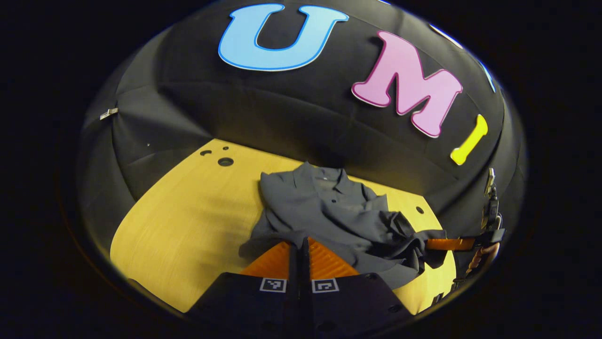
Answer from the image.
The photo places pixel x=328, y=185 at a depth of 50.2 cm.
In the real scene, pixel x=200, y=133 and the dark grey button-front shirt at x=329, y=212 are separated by 60.5 cm, point to point.
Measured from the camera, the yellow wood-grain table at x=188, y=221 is 24.4 cm away.
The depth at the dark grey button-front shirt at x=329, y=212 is 33.2 cm.
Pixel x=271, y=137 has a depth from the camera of 49.6 cm.
